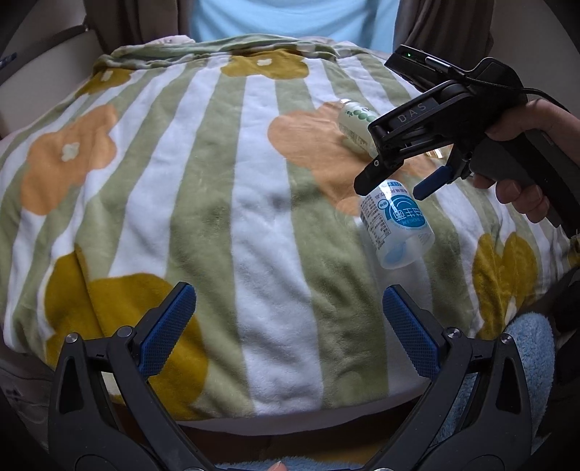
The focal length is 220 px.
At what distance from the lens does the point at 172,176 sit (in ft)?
0.88

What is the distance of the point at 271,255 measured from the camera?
0.709ft

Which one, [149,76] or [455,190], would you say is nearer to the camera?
[455,190]

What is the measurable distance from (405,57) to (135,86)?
2.083 ft

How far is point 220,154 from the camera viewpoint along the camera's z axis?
0.981ft

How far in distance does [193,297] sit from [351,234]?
179 millimetres

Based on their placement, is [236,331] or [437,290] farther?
[437,290]

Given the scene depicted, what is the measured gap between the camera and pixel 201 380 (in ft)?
0.46

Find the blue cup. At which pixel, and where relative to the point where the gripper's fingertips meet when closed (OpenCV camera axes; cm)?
(397, 225), offset (9.5, -3.3, 5.2)

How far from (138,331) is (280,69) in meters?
0.62

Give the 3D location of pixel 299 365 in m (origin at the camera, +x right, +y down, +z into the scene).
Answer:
(0.009, 0.127, 0.170)

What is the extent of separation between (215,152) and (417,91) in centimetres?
56.2

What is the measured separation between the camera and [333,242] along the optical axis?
0.23 meters

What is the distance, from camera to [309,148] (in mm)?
320

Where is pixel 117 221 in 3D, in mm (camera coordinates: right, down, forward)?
(-216, -2, 218)

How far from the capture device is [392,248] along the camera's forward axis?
0.18 metres

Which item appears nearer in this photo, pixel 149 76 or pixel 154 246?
pixel 154 246

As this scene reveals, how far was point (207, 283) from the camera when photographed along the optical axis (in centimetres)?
19.6
